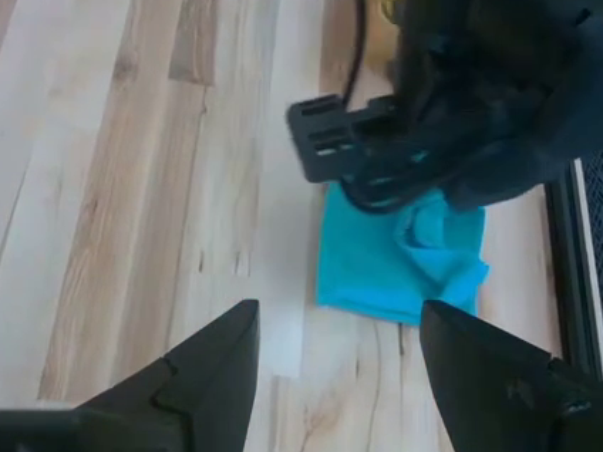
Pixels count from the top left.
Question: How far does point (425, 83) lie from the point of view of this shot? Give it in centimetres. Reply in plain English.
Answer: From the viewpoint of this photo, point (425, 83) is 23.1 centimetres away.

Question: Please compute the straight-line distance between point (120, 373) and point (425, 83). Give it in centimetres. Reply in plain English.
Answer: The 3D distance between point (120, 373) and point (425, 83) comes to 26.6 centimetres.

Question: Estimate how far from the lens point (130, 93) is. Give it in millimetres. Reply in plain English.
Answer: Point (130, 93) lies at roughly 380 millimetres from the camera.

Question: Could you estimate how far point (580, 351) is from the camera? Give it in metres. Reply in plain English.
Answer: Point (580, 351) has a depth from the camera of 0.379 metres.

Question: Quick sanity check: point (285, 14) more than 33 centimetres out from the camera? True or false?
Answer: true

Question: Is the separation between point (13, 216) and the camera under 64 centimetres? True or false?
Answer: true

